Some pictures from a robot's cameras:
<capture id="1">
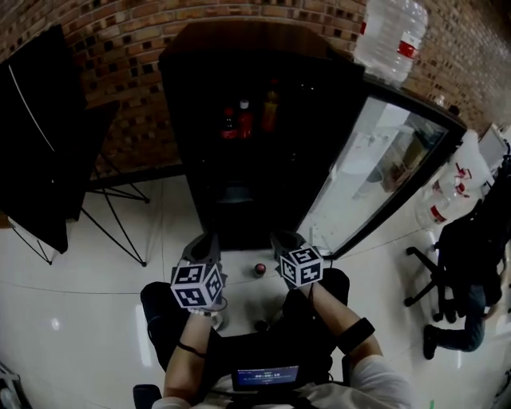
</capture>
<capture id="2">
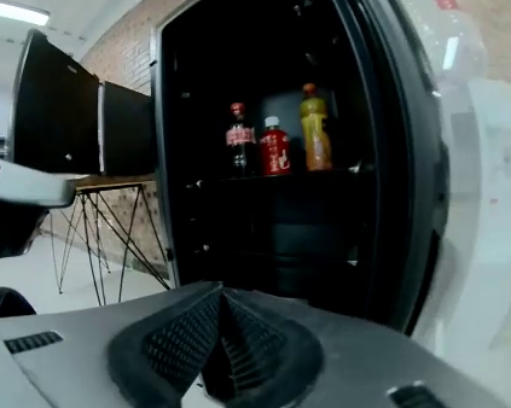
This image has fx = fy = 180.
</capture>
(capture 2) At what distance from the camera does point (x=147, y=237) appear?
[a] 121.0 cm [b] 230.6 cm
a
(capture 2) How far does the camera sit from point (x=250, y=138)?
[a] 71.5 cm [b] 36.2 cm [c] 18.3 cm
b
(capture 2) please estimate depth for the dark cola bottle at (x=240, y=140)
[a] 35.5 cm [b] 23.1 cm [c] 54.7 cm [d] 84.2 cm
a
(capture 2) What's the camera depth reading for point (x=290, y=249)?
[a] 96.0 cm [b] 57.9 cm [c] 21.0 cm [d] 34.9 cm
b
